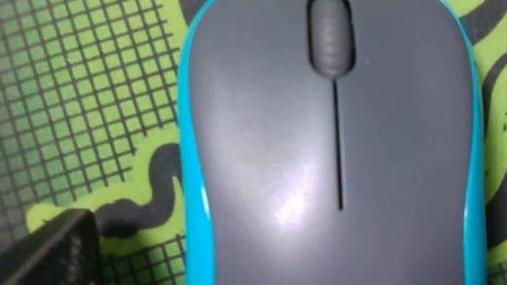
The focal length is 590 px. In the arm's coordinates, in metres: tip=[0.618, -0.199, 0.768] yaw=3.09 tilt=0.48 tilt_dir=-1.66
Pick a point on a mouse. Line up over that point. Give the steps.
Mouse: at (333, 157)
Going straight down, the gripper lands at: (317, 246)
Offset right in the picture ≈ 0.001 m
Offset up in the picture ≈ 0.019 m
Picture right, in the arm's axes = (cos(yaw), sin(yaw)) = (cos(3.09), sin(3.09)) = (-0.999, 0.052)
Picture up, in the arm's axes = (-sin(yaw), cos(yaw)) = (-0.052, -0.999)
Move = offset right × picture right + offset up × picture up = 0.001 × (-0.999, 0.052) + 0.019 × (-0.052, -0.999) = (-0.002, -0.019) m
Goal = tip + move = (0.618, -0.199) + (-0.002, -0.019) = (0.616, -0.218) m
Length of the move = √((-0.002)² + (-0.019)²) = 0.019 m
Lined up before the move (within 0.02 m)? 0.019 < 0.02, so yes
